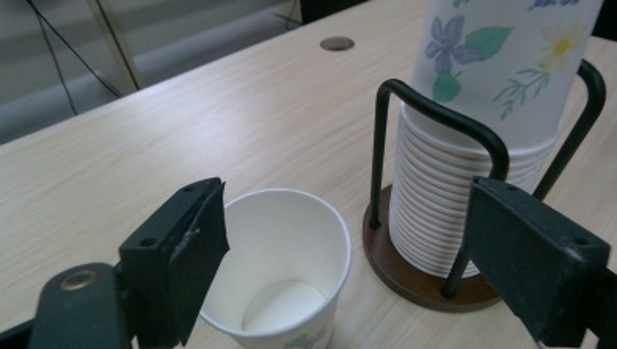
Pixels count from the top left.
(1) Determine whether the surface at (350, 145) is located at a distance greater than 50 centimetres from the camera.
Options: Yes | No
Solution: No
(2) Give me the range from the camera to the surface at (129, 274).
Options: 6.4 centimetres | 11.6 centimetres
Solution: 6.4 centimetres
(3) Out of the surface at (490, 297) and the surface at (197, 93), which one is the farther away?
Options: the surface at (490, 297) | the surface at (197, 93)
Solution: the surface at (197, 93)
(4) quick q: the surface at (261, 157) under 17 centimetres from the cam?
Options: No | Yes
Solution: No
